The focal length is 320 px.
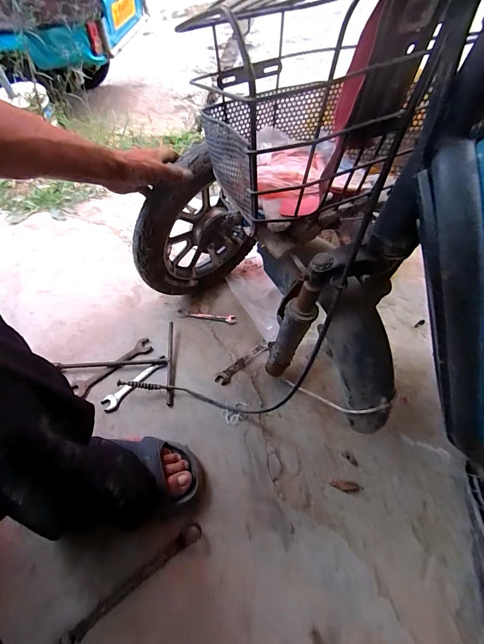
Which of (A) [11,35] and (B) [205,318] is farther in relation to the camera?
(A) [11,35]

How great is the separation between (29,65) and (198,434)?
162.7 centimetres

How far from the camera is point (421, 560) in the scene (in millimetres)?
499

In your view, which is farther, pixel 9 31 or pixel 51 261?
pixel 9 31

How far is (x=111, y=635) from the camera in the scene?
15.63 inches

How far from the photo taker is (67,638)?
0.38 meters

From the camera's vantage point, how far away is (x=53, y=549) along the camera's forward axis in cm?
43.3

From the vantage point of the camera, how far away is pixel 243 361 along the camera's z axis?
2.228ft

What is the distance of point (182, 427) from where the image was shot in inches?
23.09

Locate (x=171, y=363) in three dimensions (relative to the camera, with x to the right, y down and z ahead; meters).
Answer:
(-0.158, 0.090, 0.666)

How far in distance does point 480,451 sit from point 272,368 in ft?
1.00

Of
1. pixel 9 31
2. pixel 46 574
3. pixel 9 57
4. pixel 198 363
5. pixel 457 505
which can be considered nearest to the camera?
pixel 46 574

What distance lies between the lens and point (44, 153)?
0.38m

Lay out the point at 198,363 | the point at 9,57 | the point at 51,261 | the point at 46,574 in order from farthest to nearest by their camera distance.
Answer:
the point at 9,57 → the point at 51,261 → the point at 198,363 → the point at 46,574

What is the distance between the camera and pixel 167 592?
17.14 inches

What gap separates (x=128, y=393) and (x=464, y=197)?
22.50 inches

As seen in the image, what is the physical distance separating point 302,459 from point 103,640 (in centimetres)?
37.2

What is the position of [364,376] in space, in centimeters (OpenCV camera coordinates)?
(16.4, 7.8, 49.9)

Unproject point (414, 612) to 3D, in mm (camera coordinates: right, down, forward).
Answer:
(211, 375, 462)

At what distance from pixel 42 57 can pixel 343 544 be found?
2204 millimetres

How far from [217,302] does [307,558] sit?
1.748 feet

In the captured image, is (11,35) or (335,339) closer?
(335,339)

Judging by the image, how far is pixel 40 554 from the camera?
1.395 ft
